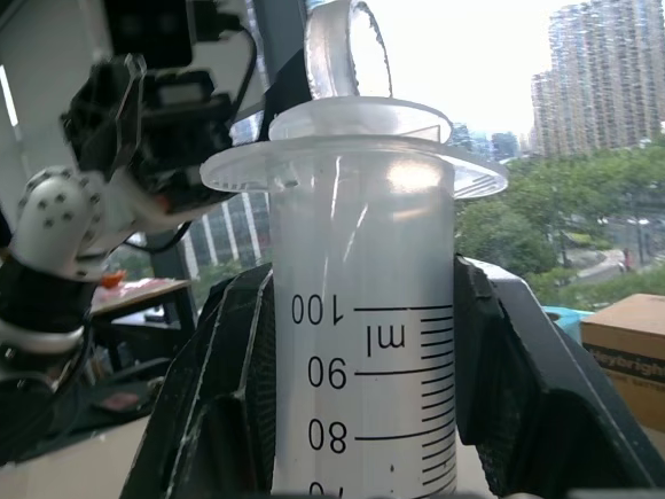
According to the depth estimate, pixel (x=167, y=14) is 21.1 centimetres from the camera.
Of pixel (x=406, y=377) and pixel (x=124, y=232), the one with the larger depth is pixel (x=124, y=232).
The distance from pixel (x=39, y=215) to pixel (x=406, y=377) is 25.2 centimetres.
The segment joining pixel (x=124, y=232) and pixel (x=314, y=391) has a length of 22.9 centimetres.
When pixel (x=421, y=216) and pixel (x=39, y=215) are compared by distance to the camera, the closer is pixel (x=421, y=216).
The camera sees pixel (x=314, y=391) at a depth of 7.7 centimetres.
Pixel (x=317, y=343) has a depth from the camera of 7.7 centimetres.
